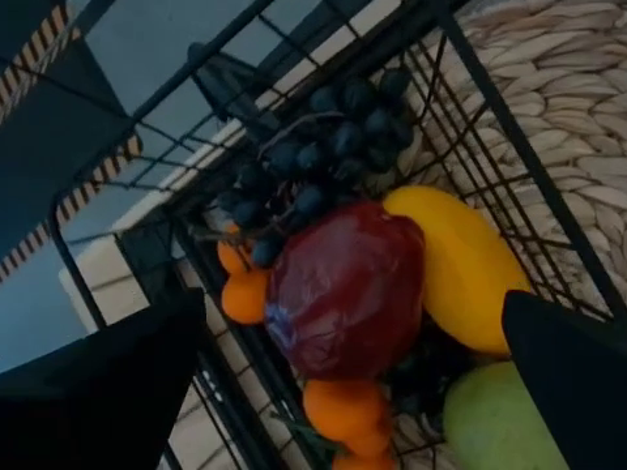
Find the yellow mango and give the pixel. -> (x=465, y=261)
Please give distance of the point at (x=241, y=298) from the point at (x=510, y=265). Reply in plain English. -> About 157 mm, straight-line.
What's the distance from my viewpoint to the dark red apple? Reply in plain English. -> Roughly 181 mm from the viewpoint.
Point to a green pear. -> (x=507, y=421)
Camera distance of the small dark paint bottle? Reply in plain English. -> The camera can't see the small dark paint bottle from here.
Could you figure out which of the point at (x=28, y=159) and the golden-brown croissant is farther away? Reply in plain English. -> No golden-brown croissant in view, so I can't say.
